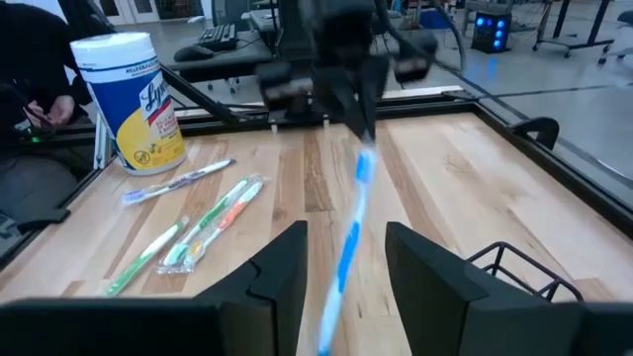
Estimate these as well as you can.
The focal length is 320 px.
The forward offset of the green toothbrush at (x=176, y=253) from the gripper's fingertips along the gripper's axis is 219 mm.
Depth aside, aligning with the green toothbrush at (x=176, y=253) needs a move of 173 mm left and 155 mm down.
